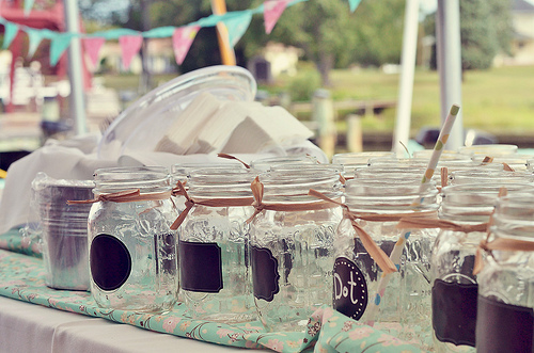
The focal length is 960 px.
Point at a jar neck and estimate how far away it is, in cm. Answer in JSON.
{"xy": [390, 196], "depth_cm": 72.8}
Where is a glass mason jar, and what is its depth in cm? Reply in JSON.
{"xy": [295, 246], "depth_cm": 78.9}
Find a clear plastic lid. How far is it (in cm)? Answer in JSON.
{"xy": [170, 107], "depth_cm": 113.2}
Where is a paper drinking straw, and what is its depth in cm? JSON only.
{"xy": [415, 203], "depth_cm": 73.1}
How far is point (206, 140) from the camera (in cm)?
110.0
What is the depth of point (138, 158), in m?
1.07
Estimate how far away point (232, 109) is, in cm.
113.2
